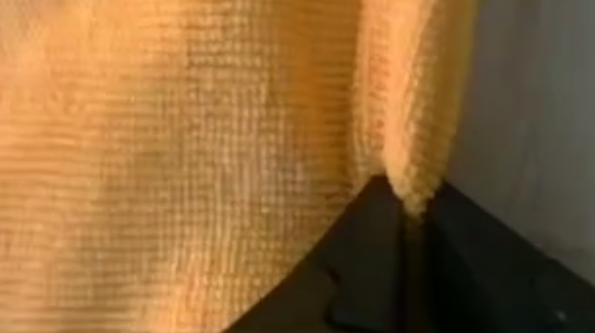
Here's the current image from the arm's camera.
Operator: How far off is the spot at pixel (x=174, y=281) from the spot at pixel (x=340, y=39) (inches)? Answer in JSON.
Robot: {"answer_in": 2.0}
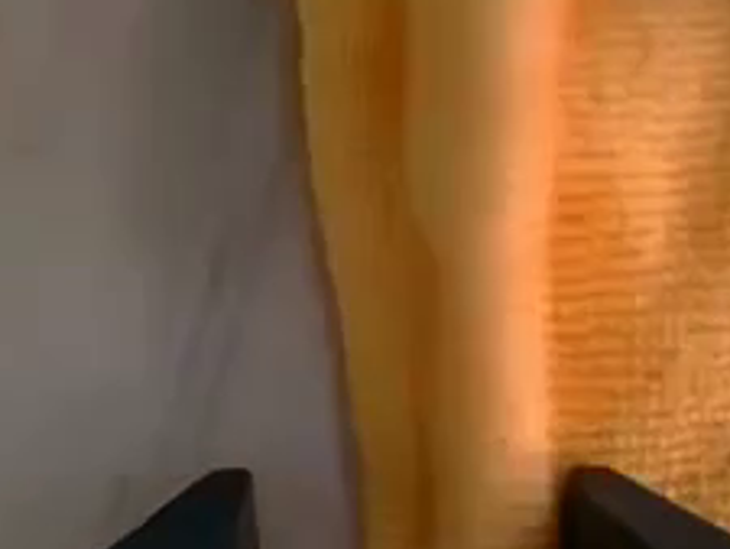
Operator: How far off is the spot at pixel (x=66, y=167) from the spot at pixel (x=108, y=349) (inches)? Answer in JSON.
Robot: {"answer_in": 0.8}
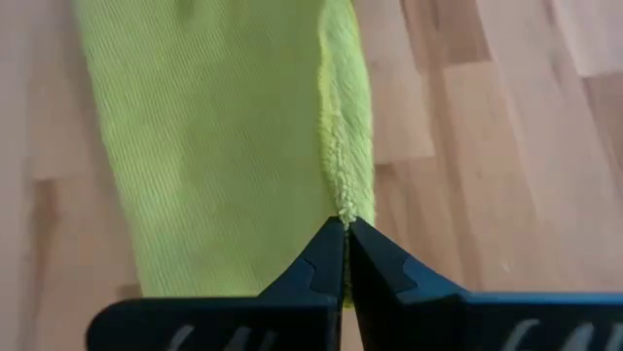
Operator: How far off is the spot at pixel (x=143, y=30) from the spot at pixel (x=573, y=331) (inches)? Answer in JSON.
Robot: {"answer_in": 8.7}
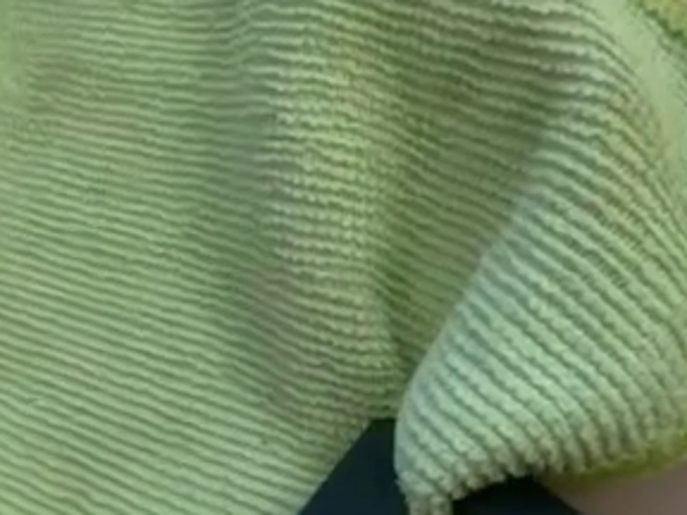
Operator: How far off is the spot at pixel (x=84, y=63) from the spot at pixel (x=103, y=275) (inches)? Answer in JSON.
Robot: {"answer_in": 1.5}
